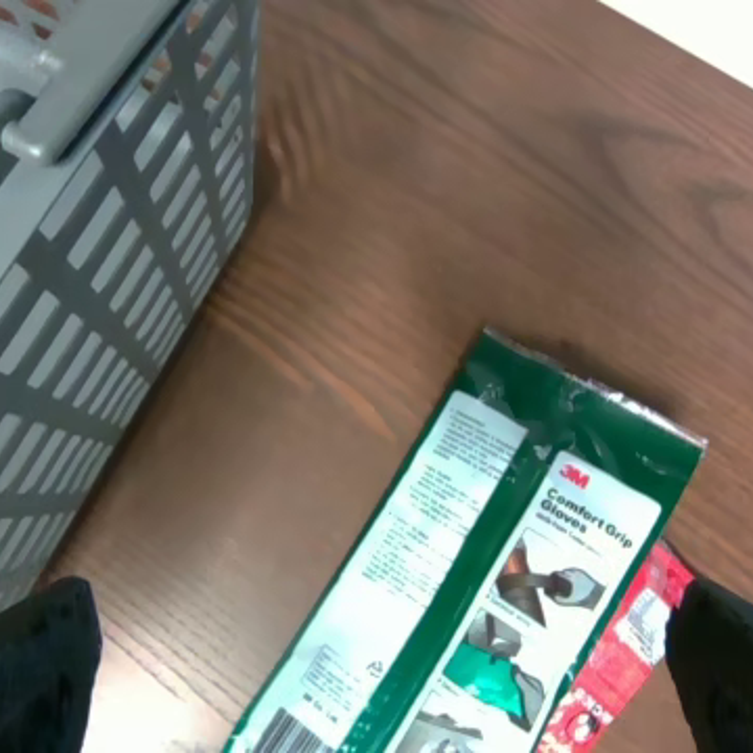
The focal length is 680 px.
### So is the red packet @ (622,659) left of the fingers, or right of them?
The red packet @ (622,659)? right.

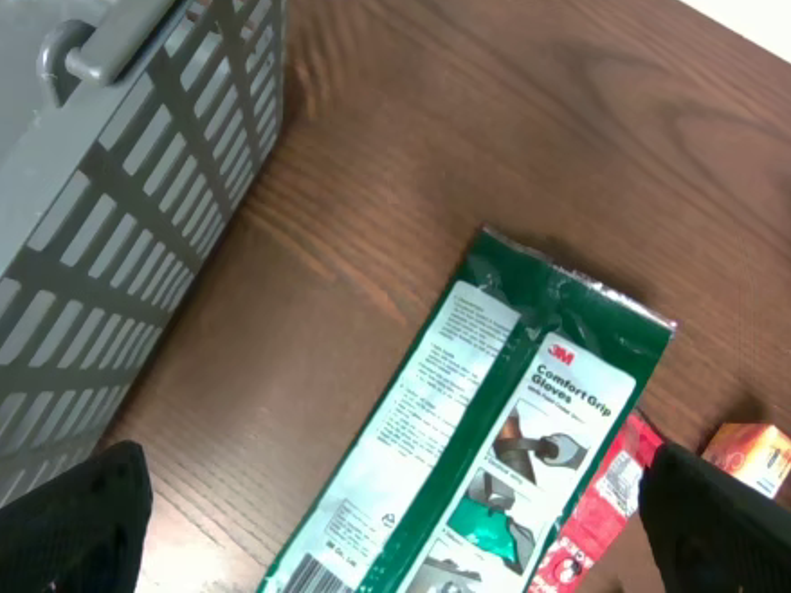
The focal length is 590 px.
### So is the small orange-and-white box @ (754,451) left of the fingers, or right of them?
The small orange-and-white box @ (754,451)? right.

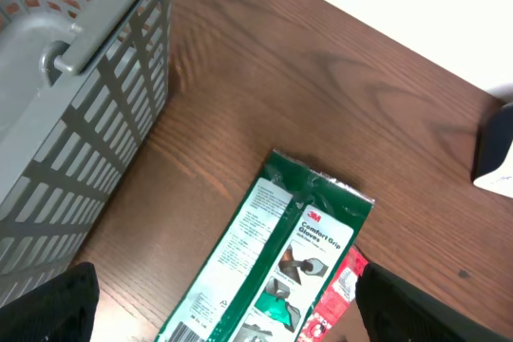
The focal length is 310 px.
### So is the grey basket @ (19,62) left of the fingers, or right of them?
The grey basket @ (19,62)? left.

